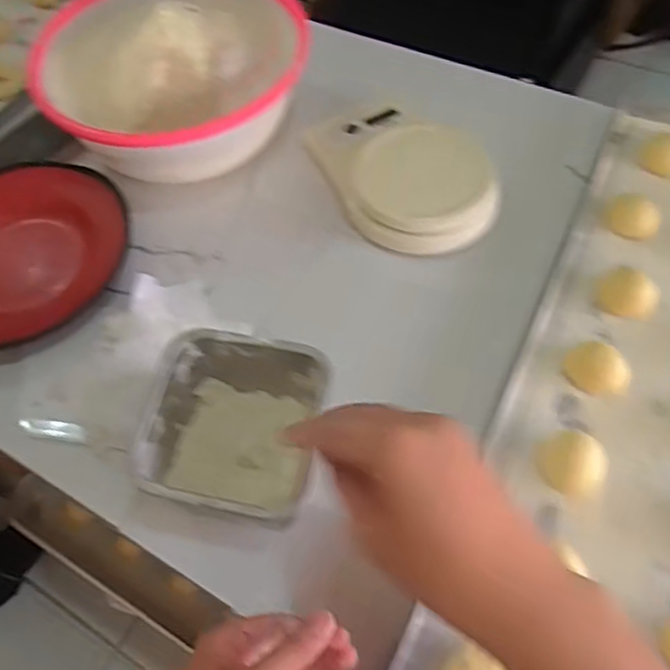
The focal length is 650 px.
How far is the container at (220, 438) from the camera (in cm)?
45.0
